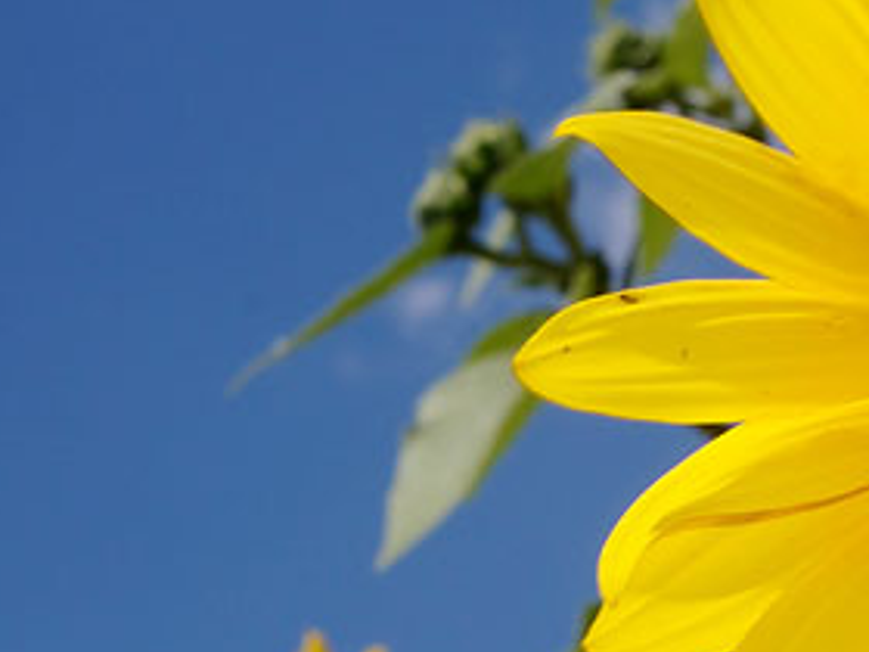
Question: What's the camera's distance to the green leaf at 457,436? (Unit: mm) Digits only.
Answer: 454

